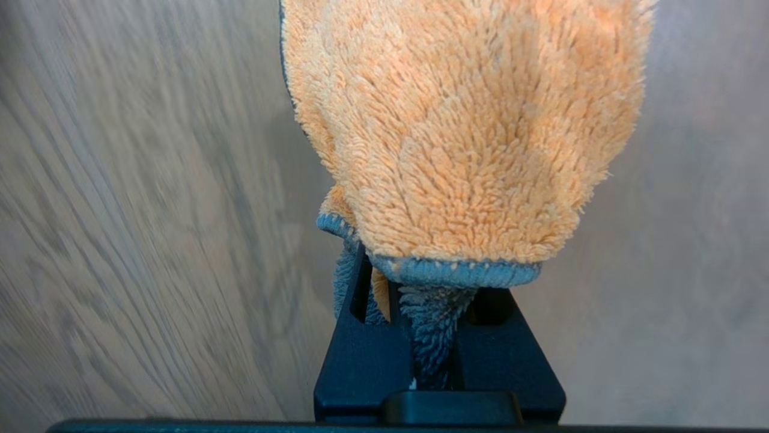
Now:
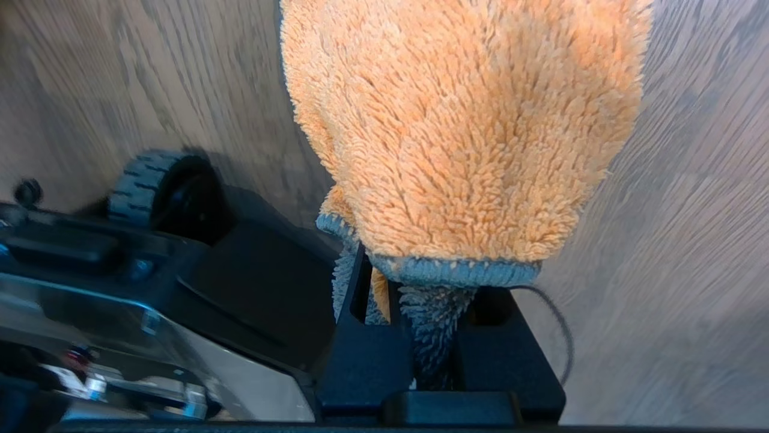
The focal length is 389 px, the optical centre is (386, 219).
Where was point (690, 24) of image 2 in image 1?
[688, 331]
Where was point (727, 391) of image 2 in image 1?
out of view
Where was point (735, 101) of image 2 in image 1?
[742, 381]
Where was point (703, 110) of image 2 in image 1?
[712, 387]
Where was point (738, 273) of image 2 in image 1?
out of view
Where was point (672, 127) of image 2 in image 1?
[682, 398]
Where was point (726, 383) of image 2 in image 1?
out of view
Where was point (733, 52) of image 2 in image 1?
[734, 348]
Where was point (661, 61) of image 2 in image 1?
[663, 354]
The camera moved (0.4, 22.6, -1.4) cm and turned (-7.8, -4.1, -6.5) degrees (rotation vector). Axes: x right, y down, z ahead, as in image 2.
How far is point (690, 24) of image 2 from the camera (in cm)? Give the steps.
Same point in image 1: (688, 331)
Lens distortion: small
With the camera's turn undone = (688, 331) rotated by (7.8, 4.1, 6.5) degrees = (711, 316)
Parallax in y = 316 - 24 = 292 px
Pixels from centre = 316 - 219 = 97 px
Depth = (focal length × move down - pixels from centre × move ahead) / parallax = (389 × 22.6 - 97 × (-1.4)) / 292 = (8791.4 - (-135.8)) / 292 = 8927.2 / 292 = 30.6 cm
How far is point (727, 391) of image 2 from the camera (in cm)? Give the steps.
Same point in image 1: out of view, so can't triangulate
Estimated depth ≈ 58.6 cm
